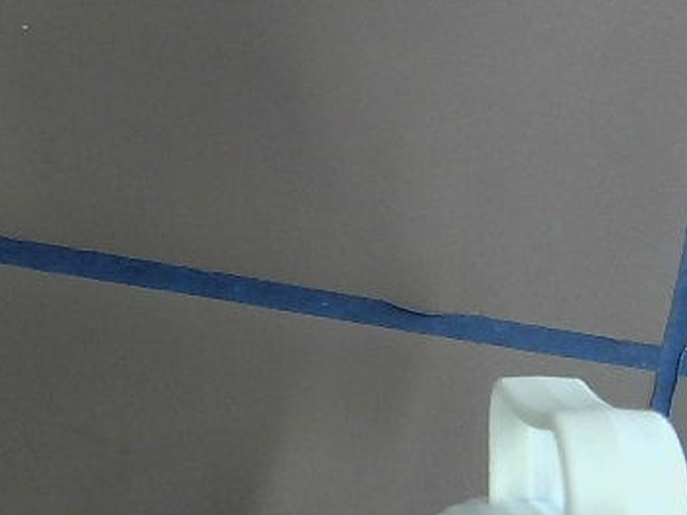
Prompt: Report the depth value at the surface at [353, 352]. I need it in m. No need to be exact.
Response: 0.34 metres or so.

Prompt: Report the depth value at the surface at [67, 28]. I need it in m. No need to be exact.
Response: 0.32 metres or so.

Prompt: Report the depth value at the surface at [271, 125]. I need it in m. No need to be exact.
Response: 0.33 metres or so.

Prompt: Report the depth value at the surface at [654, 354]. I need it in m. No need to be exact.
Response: 0.35 metres or so.

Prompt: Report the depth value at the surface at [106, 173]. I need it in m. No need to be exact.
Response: 0.32 metres or so.

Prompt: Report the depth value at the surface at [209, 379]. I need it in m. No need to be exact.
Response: 0.33 metres or so.

